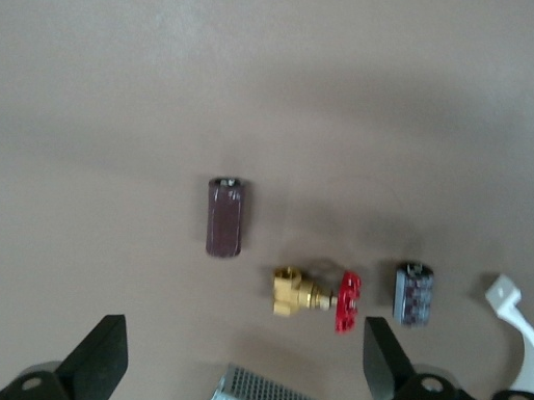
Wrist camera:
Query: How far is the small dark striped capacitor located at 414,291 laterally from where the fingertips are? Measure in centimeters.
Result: right by 12.6 centimeters
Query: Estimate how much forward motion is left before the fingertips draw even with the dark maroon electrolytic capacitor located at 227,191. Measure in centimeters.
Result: approximately 15.0 centimeters
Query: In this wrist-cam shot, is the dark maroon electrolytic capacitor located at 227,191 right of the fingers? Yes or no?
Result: no
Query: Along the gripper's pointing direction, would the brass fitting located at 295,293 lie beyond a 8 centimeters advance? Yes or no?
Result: yes
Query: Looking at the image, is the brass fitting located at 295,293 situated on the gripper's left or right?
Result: right
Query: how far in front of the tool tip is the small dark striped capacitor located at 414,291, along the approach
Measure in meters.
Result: approximately 0.158 meters
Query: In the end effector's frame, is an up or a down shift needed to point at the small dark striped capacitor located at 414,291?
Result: down
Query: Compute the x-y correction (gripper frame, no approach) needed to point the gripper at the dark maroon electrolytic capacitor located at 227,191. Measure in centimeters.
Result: left by 2.3 centimeters, then up by 4.5 centimeters
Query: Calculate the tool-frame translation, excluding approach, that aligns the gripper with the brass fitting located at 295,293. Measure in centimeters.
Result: right by 3.1 centimeters, then down by 4.2 centimeters
